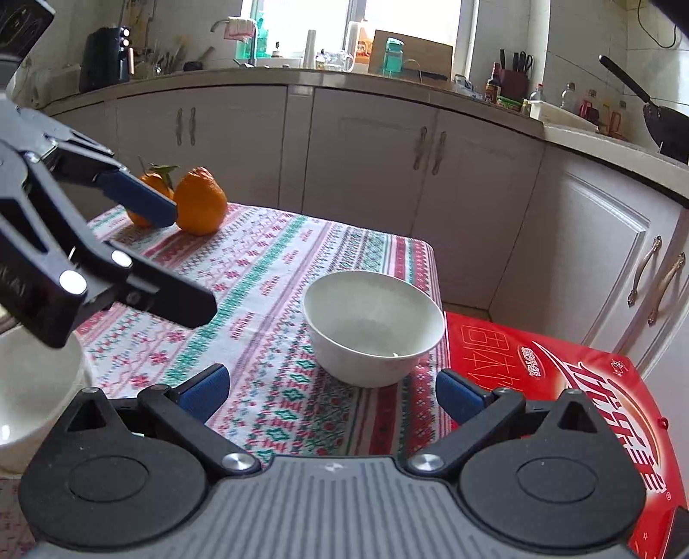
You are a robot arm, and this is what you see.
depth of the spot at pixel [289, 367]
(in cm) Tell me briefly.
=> Around 25.2 cm.
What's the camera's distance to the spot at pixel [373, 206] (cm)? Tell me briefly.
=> Depth: 102.7 cm.
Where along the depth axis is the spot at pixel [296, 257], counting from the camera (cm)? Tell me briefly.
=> The depth is 40.1 cm.
